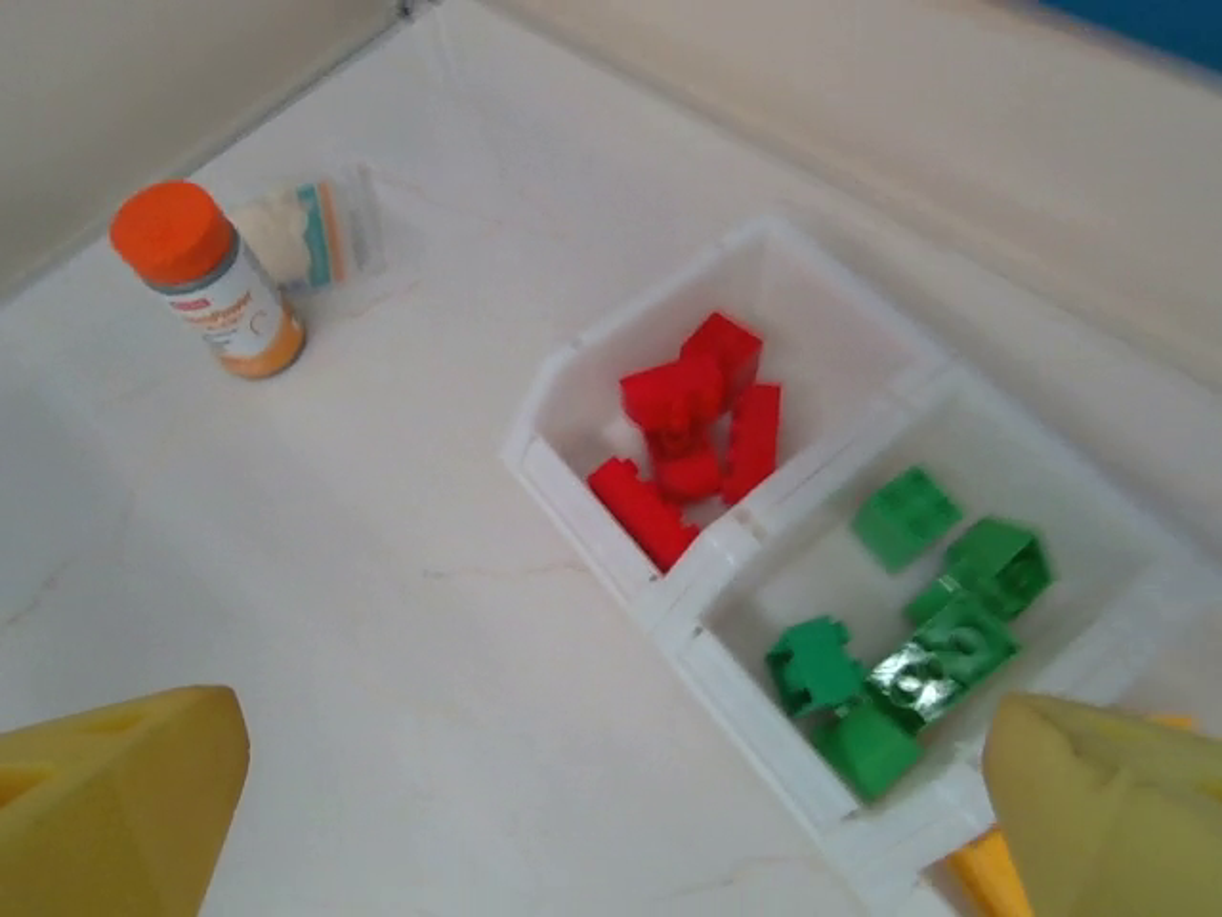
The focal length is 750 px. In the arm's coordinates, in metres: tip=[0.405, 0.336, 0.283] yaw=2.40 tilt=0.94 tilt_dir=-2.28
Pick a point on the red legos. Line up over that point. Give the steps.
Red legos: at (692, 430)
Spot straight below the gripper: (634, 807)
Error right in the picture ≈ 0.030 m
Error up in the picture ≈ 0.174 m
Picture right, in the arm's axes = (cos(yaw), sin(yaw)) = (cos(2.40), sin(2.40)) = (-0.737, 0.675)
Picture up, in the arm's axes = (-sin(yaw), cos(yaw)) = (-0.675, -0.737)
Move = error right · picture right + error up · picture up = 0.030 · (-0.737, 0.675) + 0.174 · (-0.675, -0.737) = (-0.140, -0.108) m
Target = tip + move = (0.405, 0.336) + (-0.140, -0.108) = (0.265, 0.228) m
Distance to move = √((-0.140)² + (-0.108)²) = 0.177 m
Lined up before moving (within 0.02 m)? 0.177 ≥ 0.02, so no
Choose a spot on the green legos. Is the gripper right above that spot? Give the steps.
Green legos: at (925, 635)
Spot straight below the gripper: (634, 807)
Error right in the picture ≈ 0.128 m
Error up in the picture ≈ 0.069 m
Picture right, in the arm's axes = (cos(yaw), sin(yaw)) = (cos(2.40), sin(2.40)) = (-0.737, 0.675)
Picture up, in the arm's axes = (-sin(yaw), cos(yaw)) = (-0.675, -0.737)
Move = error right · picture right + error up · picture up = 0.128 · (-0.737, 0.675) + 0.069 · (-0.675, -0.737) = (-0.141, 0.036) m
Target = tip + move = (0.405, 0.336) + (-0.141, 0.036) = (0.264, 0.372) m
Distance to move = √((-0.141)² + 0.036²) = 0.146 m
Lined up (within 0.02 m)? 0.146 ≥ 0.02, so no
